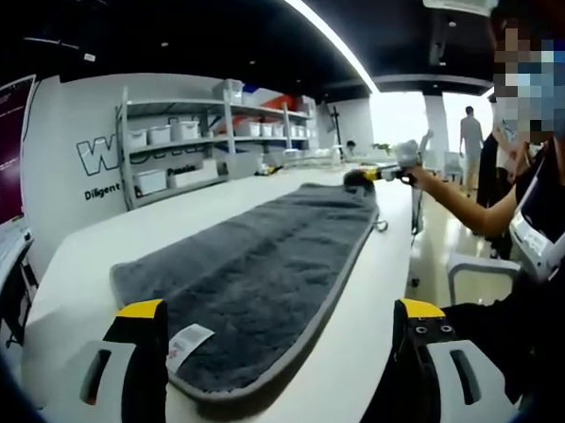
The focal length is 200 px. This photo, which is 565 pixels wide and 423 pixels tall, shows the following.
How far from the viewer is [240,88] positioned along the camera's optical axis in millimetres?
2788

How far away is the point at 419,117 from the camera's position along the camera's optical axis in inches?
176.80

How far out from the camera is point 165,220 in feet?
1.910

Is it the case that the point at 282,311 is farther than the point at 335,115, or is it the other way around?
the point at 335,115

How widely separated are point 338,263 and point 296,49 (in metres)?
4.237

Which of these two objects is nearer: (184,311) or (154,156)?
(184,311)

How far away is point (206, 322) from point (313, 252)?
17.5cm

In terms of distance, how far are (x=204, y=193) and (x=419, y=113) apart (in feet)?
20.780

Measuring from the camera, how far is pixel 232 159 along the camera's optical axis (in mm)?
2531

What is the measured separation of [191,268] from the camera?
265 millimetres

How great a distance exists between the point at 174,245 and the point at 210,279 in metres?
0.175

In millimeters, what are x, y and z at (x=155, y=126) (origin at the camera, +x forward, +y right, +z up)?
(2275, -1819, 1245)

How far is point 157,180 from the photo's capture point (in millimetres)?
2096

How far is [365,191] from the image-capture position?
23.46 inches

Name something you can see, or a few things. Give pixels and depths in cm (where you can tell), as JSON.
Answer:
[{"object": "dark grey towel", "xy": [256, 273], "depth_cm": 24.4}, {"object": "white table", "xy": [86, 273]}, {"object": "white label", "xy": [188, 344], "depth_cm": 12.8}]

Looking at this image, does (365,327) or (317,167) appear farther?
(317,167)

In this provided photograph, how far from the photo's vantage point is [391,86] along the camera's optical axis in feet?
15.102

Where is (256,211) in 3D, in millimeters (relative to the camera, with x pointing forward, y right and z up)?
(520, -68, -1)
